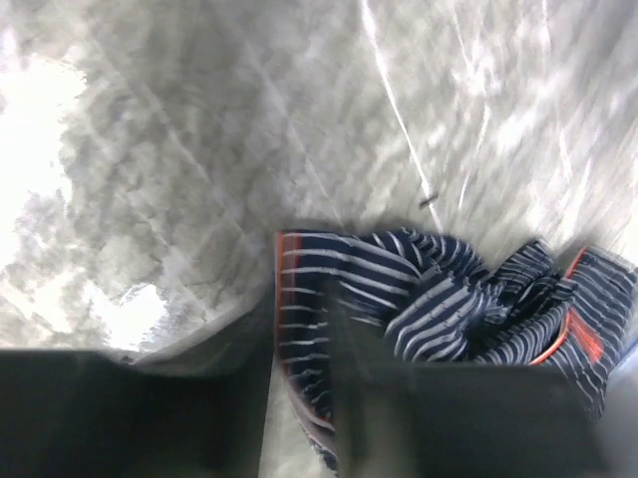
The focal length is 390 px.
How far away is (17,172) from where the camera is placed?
11.0cm

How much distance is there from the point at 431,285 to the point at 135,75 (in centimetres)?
12.9

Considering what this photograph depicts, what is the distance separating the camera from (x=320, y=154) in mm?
143

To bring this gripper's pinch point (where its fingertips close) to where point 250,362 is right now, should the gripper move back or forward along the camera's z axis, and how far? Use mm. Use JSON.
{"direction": "back", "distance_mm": 54}

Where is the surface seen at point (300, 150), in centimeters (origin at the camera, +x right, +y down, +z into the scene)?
(-0.6, -3.2, 14.0)

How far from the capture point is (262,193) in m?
0.141

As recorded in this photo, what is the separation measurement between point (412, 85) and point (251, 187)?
7.1cm

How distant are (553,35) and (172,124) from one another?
157 mm

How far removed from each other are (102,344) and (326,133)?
112 millimetres

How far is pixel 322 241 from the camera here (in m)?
0.148

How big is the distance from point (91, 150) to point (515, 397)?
0.124 m

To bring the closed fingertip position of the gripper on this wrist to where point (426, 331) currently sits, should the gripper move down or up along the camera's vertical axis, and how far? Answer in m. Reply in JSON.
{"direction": "down", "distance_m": 0.018}

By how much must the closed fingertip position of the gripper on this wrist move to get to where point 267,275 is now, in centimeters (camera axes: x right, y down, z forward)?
(-1.4, -0.4, 0.6)

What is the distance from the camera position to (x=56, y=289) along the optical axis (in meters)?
0.127

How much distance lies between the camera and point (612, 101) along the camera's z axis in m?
0.190

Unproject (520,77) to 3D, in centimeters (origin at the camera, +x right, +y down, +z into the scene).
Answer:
(8.6, -6.9, 16.3)

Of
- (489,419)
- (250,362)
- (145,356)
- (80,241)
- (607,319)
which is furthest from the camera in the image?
(607,319)

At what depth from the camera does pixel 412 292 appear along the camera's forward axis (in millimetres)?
160

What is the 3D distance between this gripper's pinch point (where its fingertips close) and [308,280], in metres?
0.005

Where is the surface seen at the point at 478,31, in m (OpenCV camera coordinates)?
(0.062, -0.080, 0.147)

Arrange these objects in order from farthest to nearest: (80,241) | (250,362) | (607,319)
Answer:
1. (607,319)
2. (80,241)
3. (250,362)

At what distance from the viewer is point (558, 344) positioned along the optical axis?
0.179 metres

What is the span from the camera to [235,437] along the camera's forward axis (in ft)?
0.260

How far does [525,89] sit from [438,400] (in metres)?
0.175

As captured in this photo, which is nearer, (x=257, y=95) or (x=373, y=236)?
(x=257, y=95)

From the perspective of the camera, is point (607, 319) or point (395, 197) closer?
point (395, 197)

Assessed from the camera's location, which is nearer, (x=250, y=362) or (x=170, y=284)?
(x=250, y=362)
